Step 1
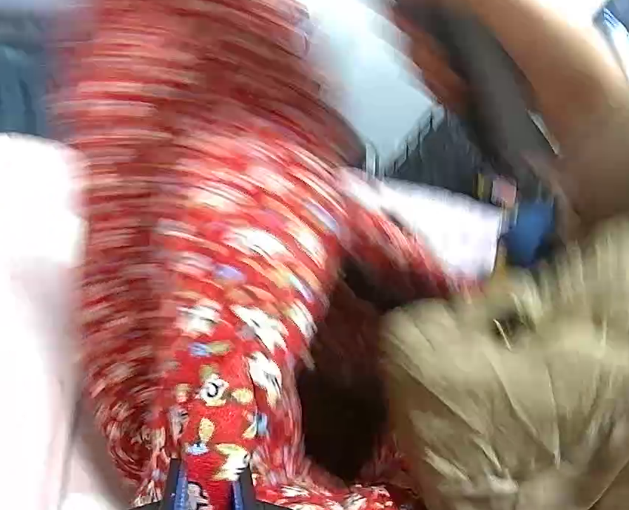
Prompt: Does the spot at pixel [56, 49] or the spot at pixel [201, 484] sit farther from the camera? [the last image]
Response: The spot at pixel [56, 49] is further away.

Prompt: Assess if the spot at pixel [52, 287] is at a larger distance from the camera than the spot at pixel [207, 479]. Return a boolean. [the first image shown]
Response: True

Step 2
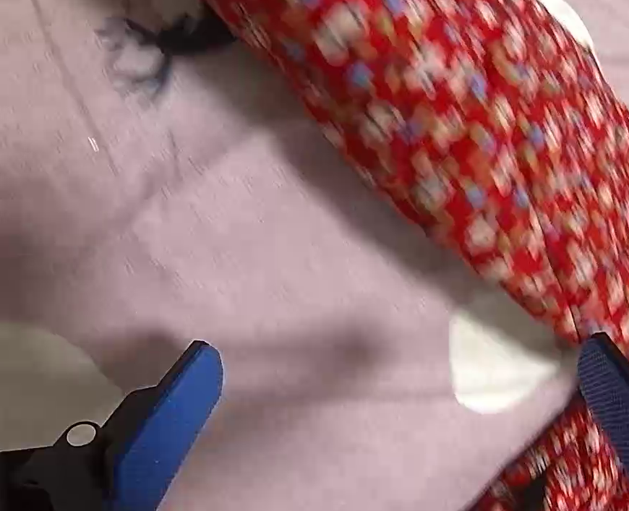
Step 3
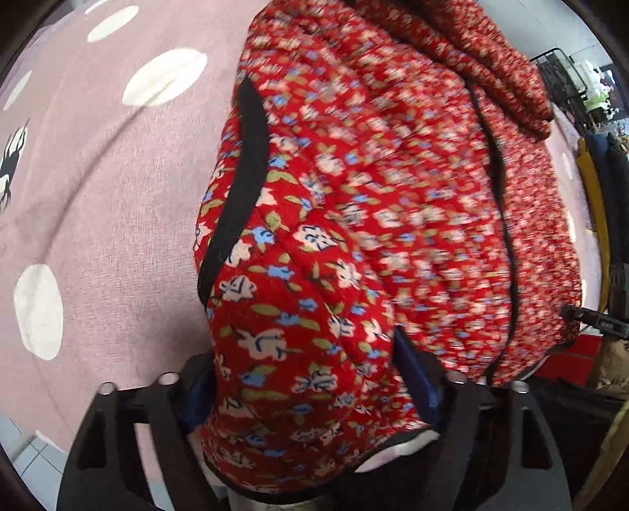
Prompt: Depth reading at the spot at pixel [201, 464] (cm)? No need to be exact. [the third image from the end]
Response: Depth: 11cm.

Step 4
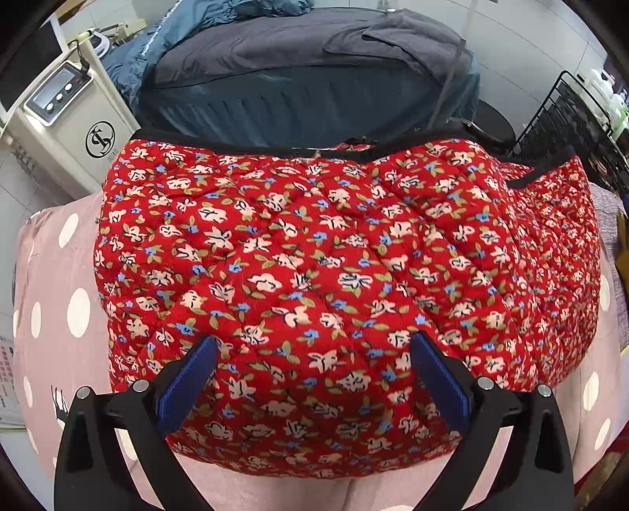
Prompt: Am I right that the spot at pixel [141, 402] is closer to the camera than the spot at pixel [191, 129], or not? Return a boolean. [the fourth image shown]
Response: True

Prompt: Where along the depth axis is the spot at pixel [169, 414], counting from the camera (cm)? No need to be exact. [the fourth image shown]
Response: About 6cm from the camera.

